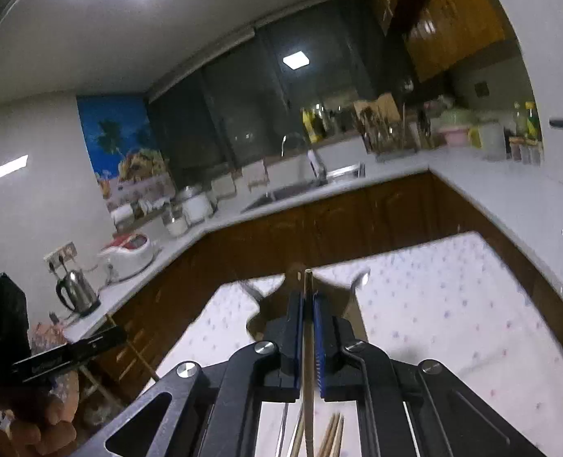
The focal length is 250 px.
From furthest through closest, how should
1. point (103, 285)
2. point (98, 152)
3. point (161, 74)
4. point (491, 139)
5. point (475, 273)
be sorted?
point (161, 74) → point (98, 152) → point (103, 285) → point (491, 139) → point (475, 273)

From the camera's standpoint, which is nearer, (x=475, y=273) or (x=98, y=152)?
(x=475, y=273)

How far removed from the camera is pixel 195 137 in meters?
2.200

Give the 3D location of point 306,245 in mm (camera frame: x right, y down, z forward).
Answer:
(146, 98, 1463)

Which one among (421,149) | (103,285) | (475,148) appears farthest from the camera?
(421,149)

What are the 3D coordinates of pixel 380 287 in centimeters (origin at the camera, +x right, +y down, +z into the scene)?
(20.7, 12.5, 49.4)

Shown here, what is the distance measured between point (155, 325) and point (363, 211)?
123.8 cm

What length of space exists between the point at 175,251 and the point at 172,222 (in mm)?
396

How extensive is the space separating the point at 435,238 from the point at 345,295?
117.8cm

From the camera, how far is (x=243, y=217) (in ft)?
4.984

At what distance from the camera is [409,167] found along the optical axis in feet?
3.806

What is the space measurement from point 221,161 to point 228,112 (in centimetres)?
45.2

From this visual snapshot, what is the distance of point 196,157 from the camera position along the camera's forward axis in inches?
89.46

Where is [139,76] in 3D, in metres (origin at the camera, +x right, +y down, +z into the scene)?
(-1.336, -1.379, 1.732)

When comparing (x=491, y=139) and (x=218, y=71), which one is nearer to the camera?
(x=491, y=139)

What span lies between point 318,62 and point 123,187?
1867 mm

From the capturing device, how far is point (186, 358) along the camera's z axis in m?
0.501

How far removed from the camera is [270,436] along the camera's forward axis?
0.267 m

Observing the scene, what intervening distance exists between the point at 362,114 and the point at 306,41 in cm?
86.7

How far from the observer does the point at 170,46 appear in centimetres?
150.9

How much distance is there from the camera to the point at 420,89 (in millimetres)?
1453

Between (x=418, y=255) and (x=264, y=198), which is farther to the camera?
(x=264, y=198)

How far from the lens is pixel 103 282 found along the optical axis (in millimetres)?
1332
